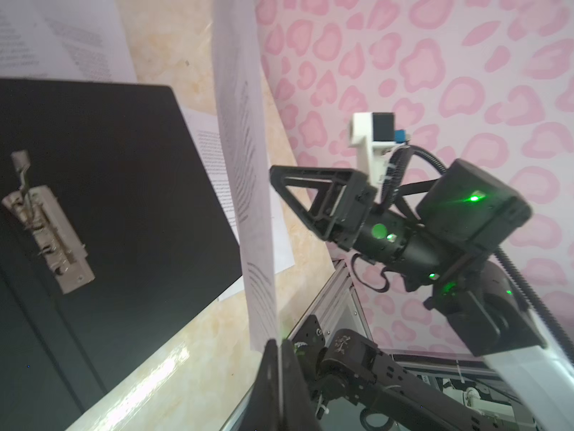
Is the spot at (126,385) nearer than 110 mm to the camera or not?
No

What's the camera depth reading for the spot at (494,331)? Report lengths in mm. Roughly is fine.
Approximately 224 mm

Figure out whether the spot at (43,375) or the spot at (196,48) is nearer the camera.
The spot at (43,375)

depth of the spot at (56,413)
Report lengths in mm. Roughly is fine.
Approximately 207 mm

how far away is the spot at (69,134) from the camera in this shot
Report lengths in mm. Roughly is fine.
Approximately 258 mm

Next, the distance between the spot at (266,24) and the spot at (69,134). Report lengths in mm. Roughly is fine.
Approximately 561 mm

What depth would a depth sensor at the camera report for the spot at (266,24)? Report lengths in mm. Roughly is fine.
Approximately 625 mm

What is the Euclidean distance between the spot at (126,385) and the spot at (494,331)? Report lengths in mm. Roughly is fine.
Approximately 368 mm

